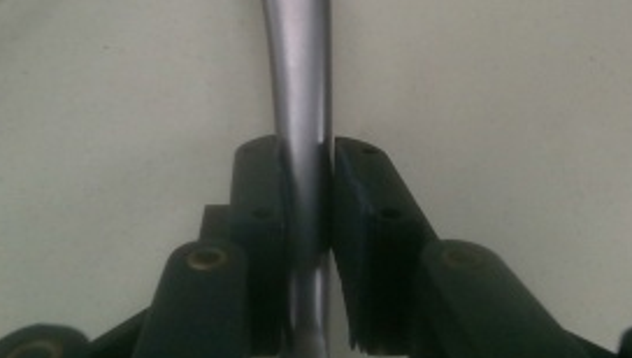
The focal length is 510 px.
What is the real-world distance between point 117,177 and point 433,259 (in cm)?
7.9

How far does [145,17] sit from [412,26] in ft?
0.229

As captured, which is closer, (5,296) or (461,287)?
(461,287)

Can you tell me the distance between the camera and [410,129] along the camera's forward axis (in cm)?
13.3

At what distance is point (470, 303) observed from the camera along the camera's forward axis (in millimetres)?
64

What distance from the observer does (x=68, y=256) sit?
11.4 cm

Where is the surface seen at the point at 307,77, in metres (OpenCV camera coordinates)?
(-0.002, -0.019, 0.094)

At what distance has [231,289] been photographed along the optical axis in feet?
0.209

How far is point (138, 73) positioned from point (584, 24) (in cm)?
12.2

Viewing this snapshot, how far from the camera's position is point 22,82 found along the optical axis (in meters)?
0.114

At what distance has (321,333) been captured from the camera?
98 mm

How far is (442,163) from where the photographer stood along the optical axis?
135 millimetres

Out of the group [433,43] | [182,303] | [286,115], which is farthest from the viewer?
[433,43]

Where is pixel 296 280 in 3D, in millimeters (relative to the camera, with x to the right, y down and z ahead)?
(-4, 19, 96)

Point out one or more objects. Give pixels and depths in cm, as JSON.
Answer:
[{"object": "silver handle", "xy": [291, 19], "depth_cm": 9.3}, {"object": "tray", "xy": [554, 45], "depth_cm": 14.4}]

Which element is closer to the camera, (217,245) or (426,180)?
(217,245)

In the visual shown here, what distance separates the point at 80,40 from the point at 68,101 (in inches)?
0.61

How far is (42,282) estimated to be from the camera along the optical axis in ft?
0.370
